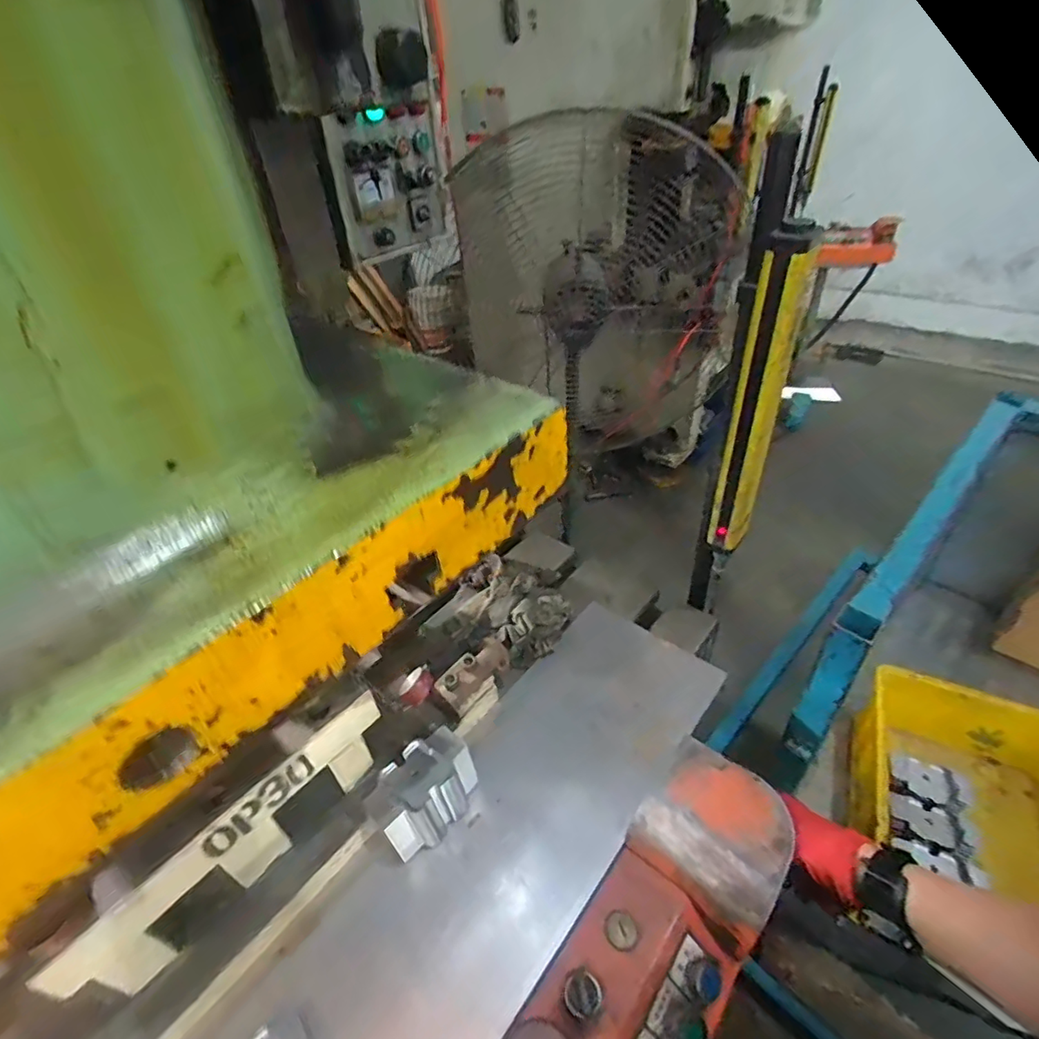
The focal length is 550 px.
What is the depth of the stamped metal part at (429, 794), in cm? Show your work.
Edge pixels: (381, 832), (469, 748)
Actual size ≈ 12.2 cm
Size in pixels = √((469 − 381)² + (832 − 748)²) = 122 px
Depth = focal length × actual size / size in pixels = 550 × 12.2 / 122 = 55.0 cm
